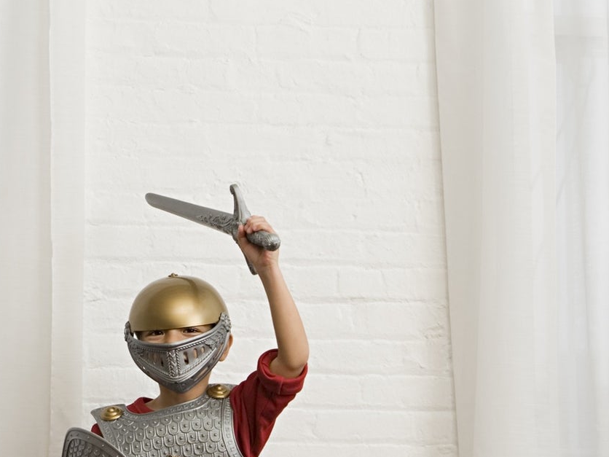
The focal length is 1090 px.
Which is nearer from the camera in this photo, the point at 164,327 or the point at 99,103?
the point at 164,327

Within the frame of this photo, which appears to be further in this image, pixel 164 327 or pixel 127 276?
pixel 127 276

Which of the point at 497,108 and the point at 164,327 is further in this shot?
the point at 497,108

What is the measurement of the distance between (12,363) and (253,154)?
2.17ft

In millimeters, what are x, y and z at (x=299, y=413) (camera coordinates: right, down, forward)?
(-14, 383, 2285)

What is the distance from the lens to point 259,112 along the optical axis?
7.64 feet

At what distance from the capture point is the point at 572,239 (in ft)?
7.84

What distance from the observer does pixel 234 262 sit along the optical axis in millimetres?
2266

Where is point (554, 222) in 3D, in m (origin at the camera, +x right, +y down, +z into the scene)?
(0.51, -0.01, 2.37)

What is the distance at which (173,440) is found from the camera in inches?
71.0

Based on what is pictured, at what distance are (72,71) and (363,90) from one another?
630 mm

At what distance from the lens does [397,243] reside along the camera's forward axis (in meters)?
2.38

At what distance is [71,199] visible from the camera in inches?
84.9

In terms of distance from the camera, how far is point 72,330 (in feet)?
6.99

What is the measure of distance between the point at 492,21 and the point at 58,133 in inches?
36.6

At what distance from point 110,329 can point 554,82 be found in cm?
107

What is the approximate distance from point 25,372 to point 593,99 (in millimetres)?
1321

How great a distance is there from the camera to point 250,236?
1768mm

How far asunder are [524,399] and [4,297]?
1.06 m

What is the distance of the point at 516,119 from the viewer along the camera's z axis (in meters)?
2.34

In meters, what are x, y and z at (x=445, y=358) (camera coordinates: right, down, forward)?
(0.29, 0.27, 2.39)
